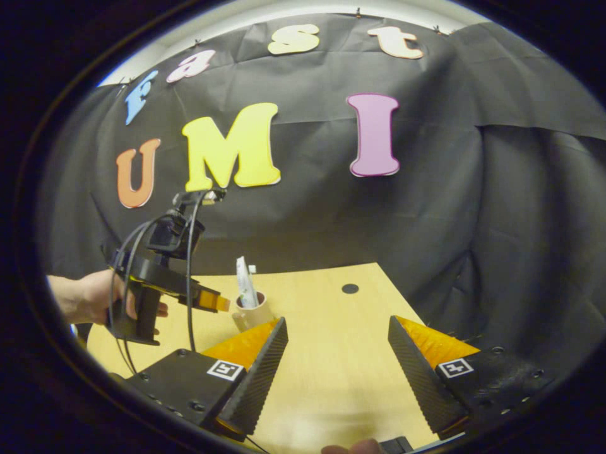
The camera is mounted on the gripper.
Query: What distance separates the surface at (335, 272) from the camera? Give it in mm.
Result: 695mm
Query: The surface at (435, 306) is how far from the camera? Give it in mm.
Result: 770mm
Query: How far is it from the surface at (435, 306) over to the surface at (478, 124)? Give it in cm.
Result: 99.2cm
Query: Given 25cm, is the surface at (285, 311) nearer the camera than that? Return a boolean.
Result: false
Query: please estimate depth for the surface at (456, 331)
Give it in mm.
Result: 655mm
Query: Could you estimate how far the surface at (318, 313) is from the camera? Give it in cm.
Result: 49.7cm
